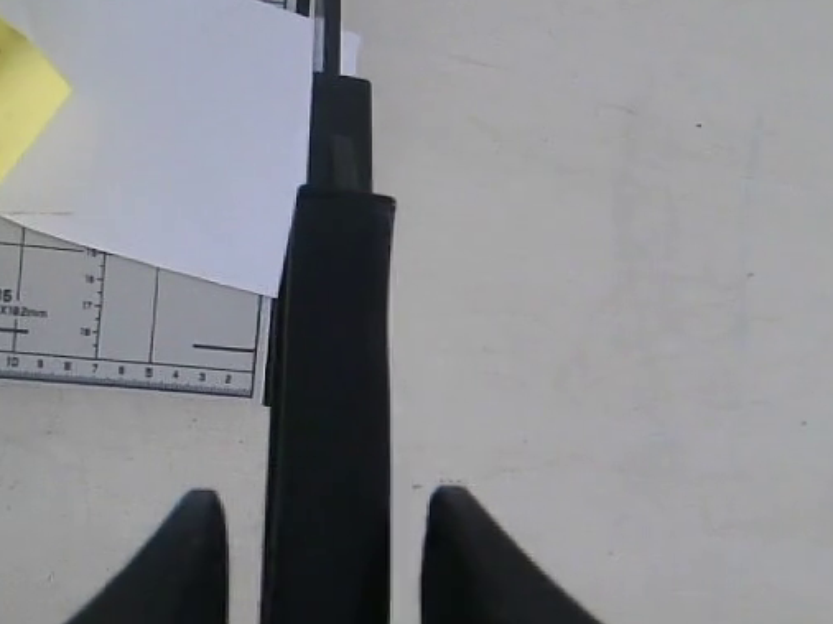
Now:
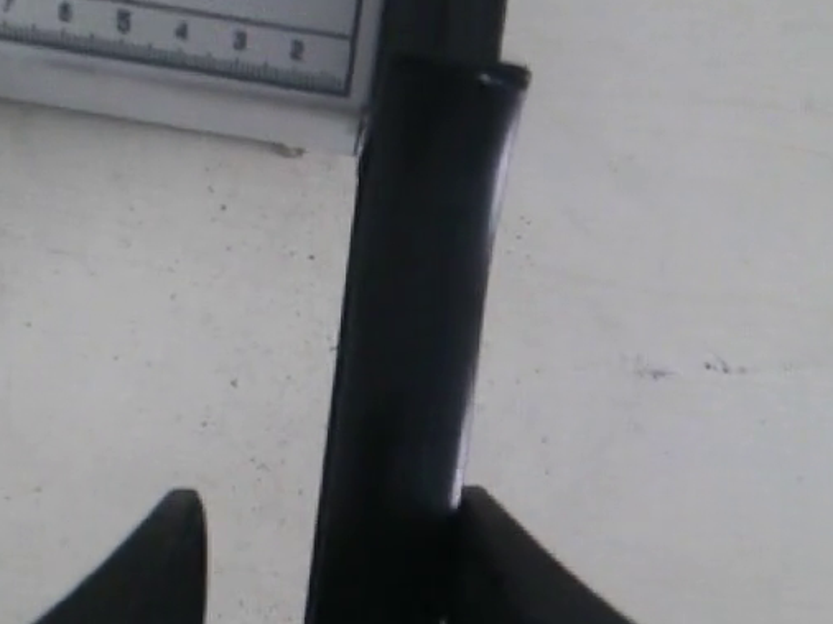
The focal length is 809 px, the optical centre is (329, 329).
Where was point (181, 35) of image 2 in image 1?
[175, 376]
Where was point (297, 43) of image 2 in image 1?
[228, 376]
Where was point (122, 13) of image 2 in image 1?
[147, 368]
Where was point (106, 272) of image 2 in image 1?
[136, 458]
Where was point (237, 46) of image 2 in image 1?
[201, 379]
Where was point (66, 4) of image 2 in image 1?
[121, 366]
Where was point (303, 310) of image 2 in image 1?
[239, 469]
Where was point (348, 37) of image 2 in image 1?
[251, 371]
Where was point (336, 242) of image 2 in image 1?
[254, 434]
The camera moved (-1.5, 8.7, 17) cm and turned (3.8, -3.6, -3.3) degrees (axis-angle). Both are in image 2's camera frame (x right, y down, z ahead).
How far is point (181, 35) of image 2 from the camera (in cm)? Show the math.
Match in image 1: (175, 376)
Lens distortion: small
Corrected for the turn = (175, 376) rotated by (-3.8, 3.6, 3.3) degrees = (222, 422)
Shift in y = 422 − 35 = 387 px
Pixels from centre = 422 − 329 = 93 px
Depth = (focal length × move down − pixels from centre × move ahead) / shift = (809 × 8.7 − 93 × 17) / 387 = (7038.3 − 1581) / 387 = 5457.3 / 387 = 14.1 cm
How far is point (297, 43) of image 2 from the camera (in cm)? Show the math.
Match in image 1: (228, 376)
Lens distortion: small
Corrected for the turn = (228, 376) rotated by (-3.8, 3.6, 3.3) degrees = (275, 425)
Shift in y = 425 − 43 = 382 px
Pixels from centre = 425 − 329 = 96 px
Depth = (focal length × move down − pixels from centre × move ahead) / shift = (809 × 8.7 − 96 × 17) / 382 = (7038.3 − 1632) / 382 = 5406.3 / 382 = 14.2 cm
